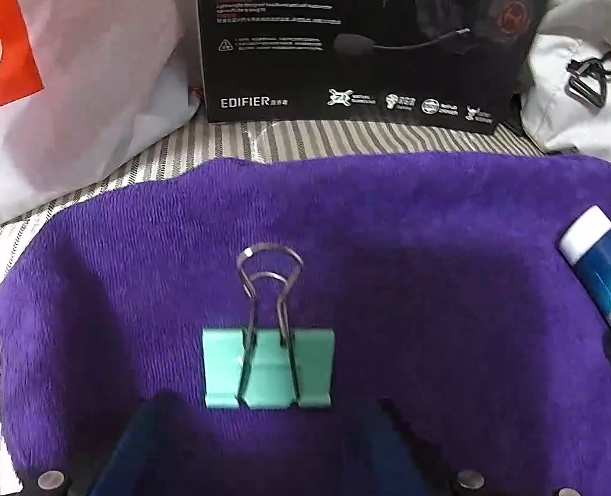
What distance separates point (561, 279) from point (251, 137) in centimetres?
19.3

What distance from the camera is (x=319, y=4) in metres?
0.17

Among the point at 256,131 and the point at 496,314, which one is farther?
the point at 256,131

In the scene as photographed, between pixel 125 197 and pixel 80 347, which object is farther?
pixel 125 197

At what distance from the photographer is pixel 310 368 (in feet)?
0.37

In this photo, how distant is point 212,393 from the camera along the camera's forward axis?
110mm

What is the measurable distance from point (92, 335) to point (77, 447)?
4.1cm

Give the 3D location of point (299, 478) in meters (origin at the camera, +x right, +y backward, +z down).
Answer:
(0.000, -0.102, 0.072)

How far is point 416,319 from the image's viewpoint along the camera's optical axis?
0.470 ft

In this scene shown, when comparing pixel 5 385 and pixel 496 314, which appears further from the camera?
pixel 496 314

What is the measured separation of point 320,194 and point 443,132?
149 mm

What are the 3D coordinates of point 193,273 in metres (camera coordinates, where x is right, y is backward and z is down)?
(-0.042, -0.136, 0.009)

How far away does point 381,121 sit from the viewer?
23.9 centimetres

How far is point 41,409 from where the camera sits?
3.01 inches

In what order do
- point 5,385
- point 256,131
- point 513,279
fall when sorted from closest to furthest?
point 5,385, point 513,279, point 256,131

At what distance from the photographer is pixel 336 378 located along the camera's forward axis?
0.12 m

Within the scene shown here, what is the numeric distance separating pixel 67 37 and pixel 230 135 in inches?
4.73

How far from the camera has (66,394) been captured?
8.5cm

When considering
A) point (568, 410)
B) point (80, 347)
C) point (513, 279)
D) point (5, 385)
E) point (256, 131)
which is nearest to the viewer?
point (5, 385)

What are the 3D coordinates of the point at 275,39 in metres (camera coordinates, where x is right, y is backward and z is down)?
(-0.012, -0.182, -0.115)

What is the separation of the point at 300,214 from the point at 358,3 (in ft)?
0.42

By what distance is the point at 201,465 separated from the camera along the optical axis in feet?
0.33

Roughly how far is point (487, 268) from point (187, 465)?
0.503ft
